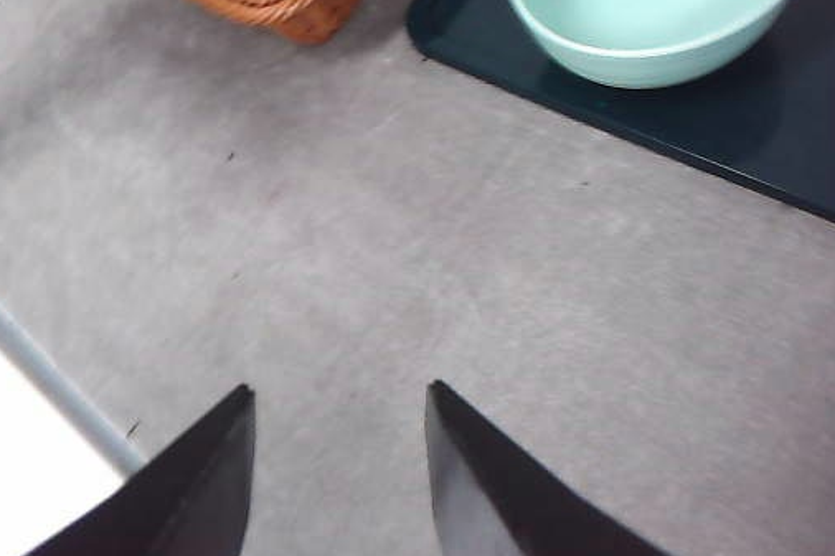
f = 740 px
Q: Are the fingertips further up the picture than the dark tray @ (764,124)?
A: no
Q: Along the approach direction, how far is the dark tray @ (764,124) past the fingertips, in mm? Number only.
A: 213
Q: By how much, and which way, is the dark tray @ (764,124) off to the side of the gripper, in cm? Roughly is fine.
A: 18 to the right
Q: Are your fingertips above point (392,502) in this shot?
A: yes
